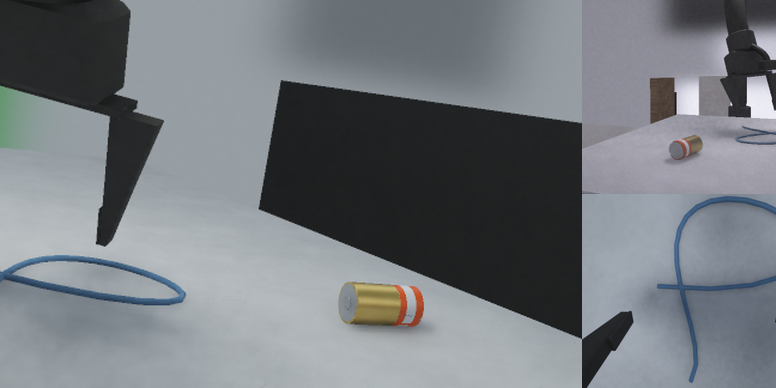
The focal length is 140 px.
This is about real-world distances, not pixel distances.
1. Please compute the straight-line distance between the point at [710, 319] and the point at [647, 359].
Around 8.8 centimetres, point to point.
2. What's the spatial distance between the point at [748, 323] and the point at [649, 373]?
12.7 centimetres
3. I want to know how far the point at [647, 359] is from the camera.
Its depth is about 17.1 centimetres.
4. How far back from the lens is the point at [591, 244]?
17.1 centimetres or so.
